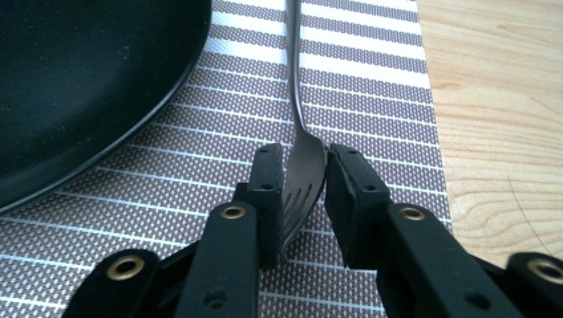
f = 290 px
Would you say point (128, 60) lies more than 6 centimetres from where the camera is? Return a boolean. True
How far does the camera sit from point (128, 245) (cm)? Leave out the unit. 10.7
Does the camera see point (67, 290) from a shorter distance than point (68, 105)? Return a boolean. True
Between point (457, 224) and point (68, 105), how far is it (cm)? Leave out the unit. 17.6
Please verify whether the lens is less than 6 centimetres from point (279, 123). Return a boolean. False
